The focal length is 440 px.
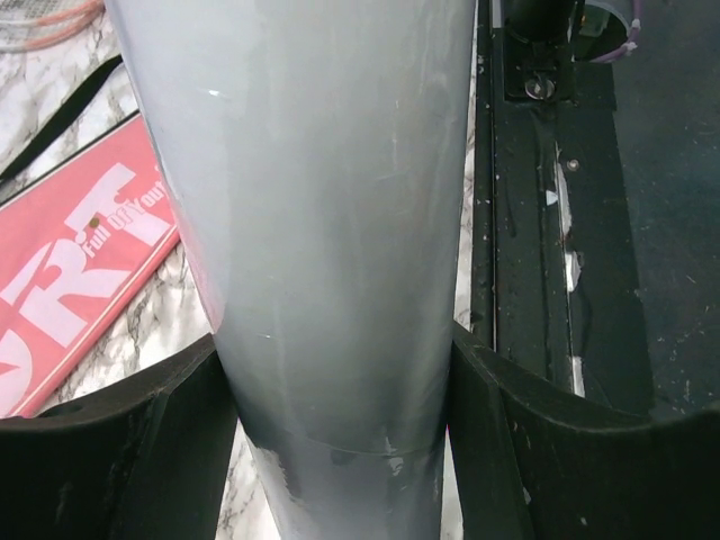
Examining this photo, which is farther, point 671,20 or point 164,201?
point 671,20

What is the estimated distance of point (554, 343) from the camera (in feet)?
1.23

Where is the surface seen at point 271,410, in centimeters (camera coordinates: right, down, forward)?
(-2.0, 3.0, 9.8)

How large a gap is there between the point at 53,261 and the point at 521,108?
499 millimetres

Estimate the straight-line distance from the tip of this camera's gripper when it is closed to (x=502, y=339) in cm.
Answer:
26.8

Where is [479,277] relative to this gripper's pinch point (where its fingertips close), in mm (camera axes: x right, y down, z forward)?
(113, -17, 254)

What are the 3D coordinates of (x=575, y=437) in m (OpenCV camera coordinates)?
(0.026, 0.020, 0.054)

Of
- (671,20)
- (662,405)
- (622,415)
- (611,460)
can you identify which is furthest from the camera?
(671,20)

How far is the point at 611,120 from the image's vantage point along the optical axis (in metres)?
0.45

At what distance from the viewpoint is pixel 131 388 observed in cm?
8.7

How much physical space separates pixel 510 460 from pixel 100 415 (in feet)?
0.23

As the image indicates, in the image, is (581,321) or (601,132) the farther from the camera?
(601,132)

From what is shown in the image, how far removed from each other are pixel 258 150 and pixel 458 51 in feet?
0.12

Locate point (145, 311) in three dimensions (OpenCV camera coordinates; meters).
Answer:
(-0.204, 0.033, 0.411)

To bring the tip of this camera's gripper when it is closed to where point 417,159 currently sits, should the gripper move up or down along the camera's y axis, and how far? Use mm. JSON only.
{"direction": "up", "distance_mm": 38}

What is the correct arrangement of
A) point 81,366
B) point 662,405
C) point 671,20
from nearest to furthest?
1. point 662,405
2. point 81,366
3. point 671,20

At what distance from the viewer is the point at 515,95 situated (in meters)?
0.47

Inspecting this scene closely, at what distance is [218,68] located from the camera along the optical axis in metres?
0.06

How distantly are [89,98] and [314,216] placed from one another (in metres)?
0.57

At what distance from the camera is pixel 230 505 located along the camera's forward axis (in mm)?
345

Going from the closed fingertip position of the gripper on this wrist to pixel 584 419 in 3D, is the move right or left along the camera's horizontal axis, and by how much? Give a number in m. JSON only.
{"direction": "right", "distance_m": 0.042}

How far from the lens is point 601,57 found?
0.48 metres

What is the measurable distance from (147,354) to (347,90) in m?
0.40

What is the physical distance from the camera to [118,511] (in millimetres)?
70

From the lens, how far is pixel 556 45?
488mm

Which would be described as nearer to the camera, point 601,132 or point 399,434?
point 399,434

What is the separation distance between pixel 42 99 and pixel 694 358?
2.403ft
